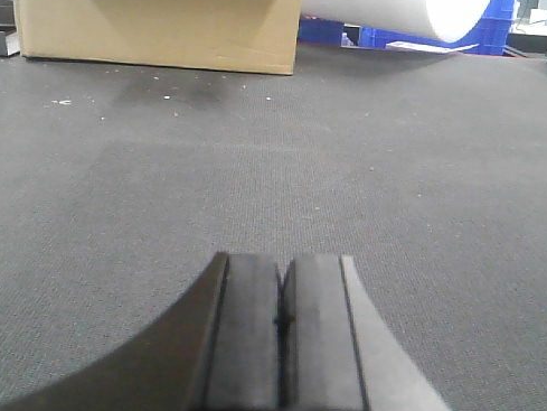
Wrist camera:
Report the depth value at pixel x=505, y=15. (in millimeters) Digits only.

1412

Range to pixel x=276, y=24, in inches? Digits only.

35.6

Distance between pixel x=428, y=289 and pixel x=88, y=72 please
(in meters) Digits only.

0.657

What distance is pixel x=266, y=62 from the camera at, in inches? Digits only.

36.4

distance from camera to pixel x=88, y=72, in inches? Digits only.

33.0

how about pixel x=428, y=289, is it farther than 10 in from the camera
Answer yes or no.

Yes

